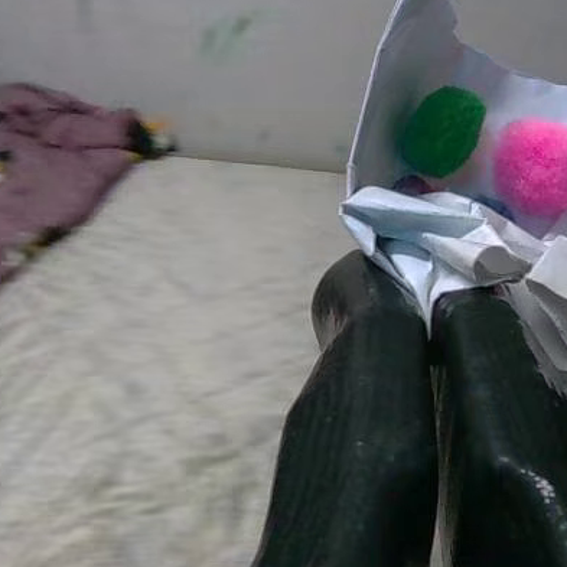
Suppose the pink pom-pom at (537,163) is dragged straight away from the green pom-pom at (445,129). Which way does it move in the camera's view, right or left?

right

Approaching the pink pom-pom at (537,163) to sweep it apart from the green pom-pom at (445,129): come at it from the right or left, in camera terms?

left

